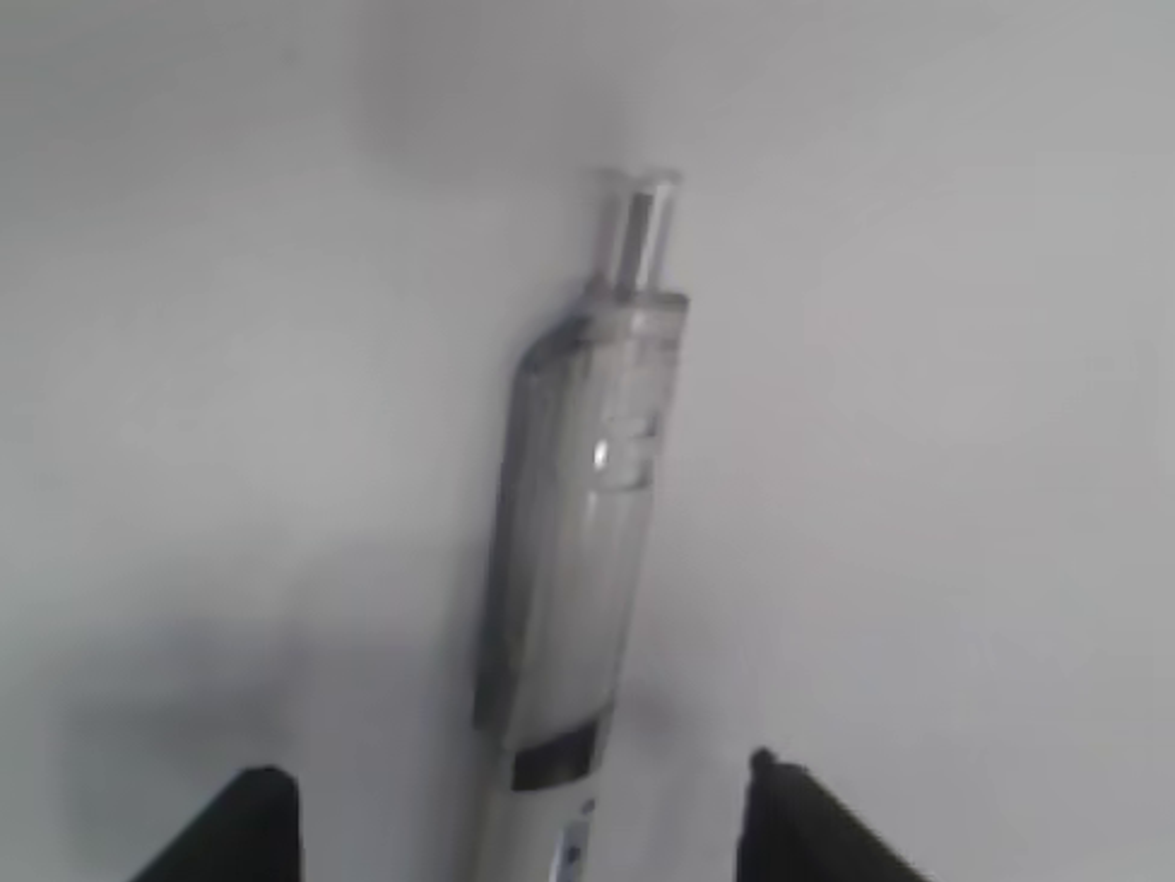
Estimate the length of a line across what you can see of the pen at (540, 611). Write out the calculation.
Real size ~ 1.5 cm
Opposite edges: (485, 601), (630, 628)
Size in the image = sqrt((630 - 485)**2 + (628 - 601)**2) = 147 px
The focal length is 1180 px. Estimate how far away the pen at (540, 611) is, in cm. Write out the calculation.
Distance from the camera = focal length * real size / size in the image = 1180 * 1.5 / 147 = 12.0 cm
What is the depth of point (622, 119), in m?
0.113
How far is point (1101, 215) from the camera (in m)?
0.116
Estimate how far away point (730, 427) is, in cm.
12.0
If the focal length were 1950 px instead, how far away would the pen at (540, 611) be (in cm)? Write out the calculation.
Distance from the camera = focal length * real size / size in the image = 1950 * 1.5 / 147 = 19.9 cm
